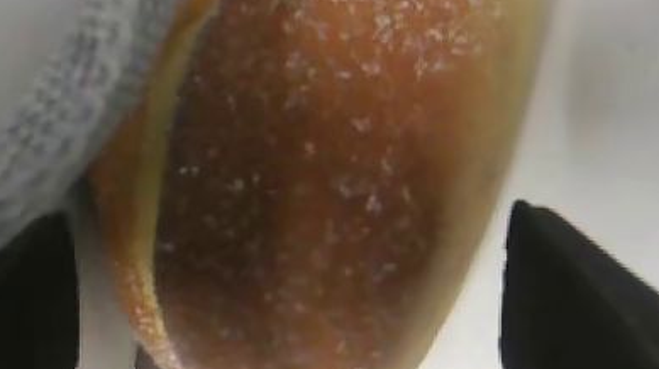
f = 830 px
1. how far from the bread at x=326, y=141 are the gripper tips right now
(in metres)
Roughly 0.023 metres.
